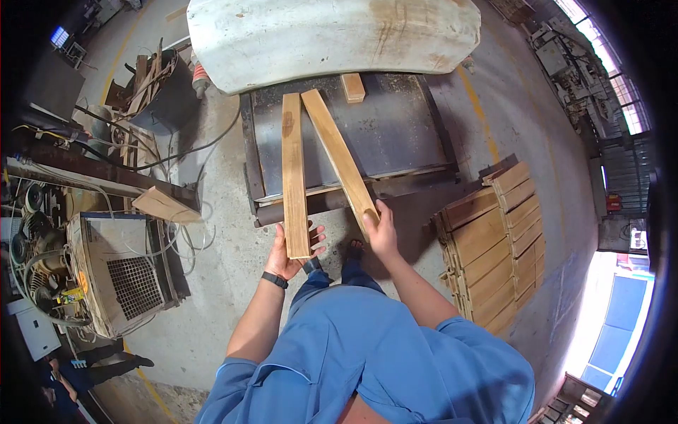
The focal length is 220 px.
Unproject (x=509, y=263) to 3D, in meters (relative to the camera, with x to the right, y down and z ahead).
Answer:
(1.349, 0.309, 1.231)

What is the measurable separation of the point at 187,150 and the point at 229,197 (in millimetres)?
583

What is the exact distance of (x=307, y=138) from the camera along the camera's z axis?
63.6cm

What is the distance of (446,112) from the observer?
4.955 feet

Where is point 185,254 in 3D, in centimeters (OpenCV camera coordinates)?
(-111.2, 23.5, 136.1)

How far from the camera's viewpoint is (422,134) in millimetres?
662

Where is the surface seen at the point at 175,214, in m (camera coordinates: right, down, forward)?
(-0.992, -0.059, 1.106)

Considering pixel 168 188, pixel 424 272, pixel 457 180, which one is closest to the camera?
pixel 457 180

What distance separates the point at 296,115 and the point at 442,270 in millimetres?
1572

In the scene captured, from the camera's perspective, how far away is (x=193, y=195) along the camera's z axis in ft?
4.46

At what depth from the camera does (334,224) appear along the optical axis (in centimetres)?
144.2

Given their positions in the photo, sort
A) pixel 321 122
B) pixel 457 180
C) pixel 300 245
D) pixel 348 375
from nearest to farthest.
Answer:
pixel 348 375 < pixel 300 245 < pixel 321 122 < pixel 457 180

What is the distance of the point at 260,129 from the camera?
601 millimetres

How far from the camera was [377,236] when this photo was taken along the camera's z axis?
527 mm

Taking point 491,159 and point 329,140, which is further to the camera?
point 491,159

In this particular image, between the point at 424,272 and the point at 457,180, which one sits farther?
the point at 424,272

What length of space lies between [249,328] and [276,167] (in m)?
0.44

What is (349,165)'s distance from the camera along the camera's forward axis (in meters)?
0.58

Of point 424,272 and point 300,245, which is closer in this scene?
point 300,245

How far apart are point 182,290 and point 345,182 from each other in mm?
1530

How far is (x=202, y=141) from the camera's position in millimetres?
1369

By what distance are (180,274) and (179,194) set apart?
0.61 m

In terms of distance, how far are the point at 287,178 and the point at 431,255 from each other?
1429 millimetres
